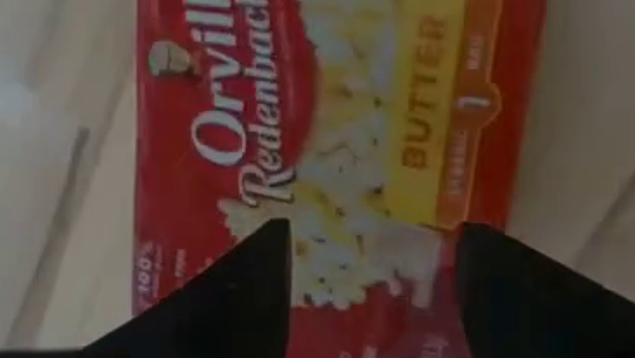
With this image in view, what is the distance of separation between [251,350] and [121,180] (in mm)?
151

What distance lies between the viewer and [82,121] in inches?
8.19

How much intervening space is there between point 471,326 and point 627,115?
0.09 m

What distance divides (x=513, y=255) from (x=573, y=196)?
80 mm

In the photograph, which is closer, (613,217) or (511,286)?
(511,286)

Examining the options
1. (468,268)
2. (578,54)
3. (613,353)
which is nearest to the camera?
(613,353)

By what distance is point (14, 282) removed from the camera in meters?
0.24

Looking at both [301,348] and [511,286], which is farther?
[301,348]

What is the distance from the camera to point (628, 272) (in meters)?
0.15

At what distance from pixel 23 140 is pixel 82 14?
2.25 inches

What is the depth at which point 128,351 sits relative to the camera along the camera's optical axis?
0.06 meters

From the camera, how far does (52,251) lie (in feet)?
0.74

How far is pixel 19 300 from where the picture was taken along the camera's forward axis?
23.8 cm

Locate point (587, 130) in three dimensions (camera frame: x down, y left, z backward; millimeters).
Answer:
(-13, -74, -150)

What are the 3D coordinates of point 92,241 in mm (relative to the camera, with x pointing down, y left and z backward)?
(24, 87, -218)

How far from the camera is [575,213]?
0.16 m

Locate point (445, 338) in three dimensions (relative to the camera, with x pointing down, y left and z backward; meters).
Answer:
(0.039, -0.032, -0.139)

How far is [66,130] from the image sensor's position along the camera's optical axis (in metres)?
0.21

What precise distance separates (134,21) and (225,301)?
148 millimetres

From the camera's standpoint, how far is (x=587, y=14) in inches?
5.74

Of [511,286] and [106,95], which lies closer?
[511,286]

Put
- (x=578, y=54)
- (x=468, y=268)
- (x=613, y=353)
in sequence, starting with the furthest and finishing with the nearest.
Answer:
(x=578, y=54) > (x=468, y=268) > (x=613, y=353)
